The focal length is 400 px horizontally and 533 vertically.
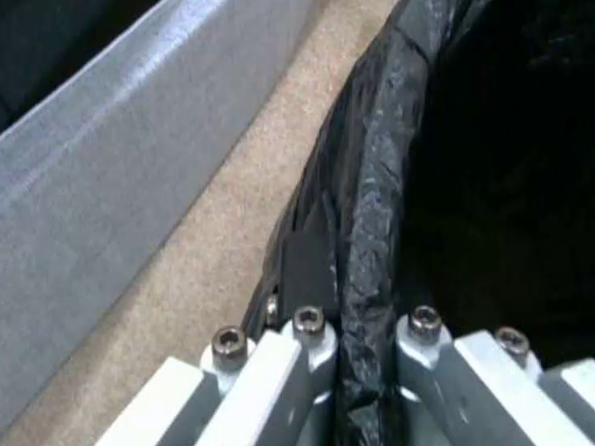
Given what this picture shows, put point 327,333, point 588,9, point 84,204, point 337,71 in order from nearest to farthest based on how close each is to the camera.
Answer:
point 327,333 < point 588,9 < point 84,204 < point 337,71

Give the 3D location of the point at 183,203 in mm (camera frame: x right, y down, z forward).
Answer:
(-138, -18, 482)

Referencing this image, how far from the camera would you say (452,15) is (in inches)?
4.63

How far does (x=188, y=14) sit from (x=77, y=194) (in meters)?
0.168

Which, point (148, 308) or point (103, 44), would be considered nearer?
point (103, 44)

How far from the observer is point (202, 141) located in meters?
0.471

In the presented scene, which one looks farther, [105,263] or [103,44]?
[105,263]

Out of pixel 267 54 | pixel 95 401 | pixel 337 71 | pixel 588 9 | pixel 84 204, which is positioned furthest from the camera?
pixel 337 71

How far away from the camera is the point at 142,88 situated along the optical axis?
0.365m

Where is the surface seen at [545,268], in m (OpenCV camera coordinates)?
(0.140, 0.019, 0.220)

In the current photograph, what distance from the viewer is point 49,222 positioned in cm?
33.6

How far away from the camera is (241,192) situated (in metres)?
0.515

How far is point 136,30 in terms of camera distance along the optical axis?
375mm

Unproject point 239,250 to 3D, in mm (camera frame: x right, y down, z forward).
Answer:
(-69, 25, 476)

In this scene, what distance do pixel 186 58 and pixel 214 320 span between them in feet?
0.683

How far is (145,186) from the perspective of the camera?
41.4 cm

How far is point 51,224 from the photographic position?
339mm

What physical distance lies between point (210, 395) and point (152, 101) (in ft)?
1.117

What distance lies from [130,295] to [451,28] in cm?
42.3

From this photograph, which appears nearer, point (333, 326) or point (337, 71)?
point (333, 326)

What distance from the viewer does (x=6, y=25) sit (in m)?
0.283

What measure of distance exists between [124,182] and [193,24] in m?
0.135

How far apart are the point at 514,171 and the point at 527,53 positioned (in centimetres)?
5.5
